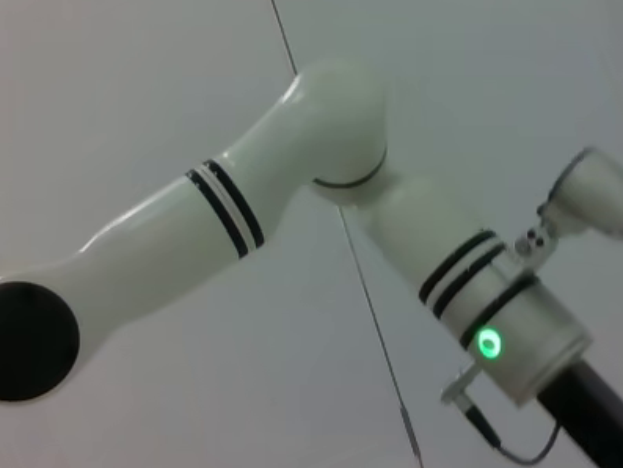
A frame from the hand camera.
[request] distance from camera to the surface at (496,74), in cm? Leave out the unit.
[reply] 88.8
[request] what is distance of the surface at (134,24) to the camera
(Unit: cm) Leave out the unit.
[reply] 88.4
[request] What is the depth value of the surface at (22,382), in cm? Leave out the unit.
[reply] 49.8
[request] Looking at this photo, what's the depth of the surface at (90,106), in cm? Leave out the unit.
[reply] 87.9
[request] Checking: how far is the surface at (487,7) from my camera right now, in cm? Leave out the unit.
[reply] 89.3
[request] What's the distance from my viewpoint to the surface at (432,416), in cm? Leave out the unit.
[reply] 86.2
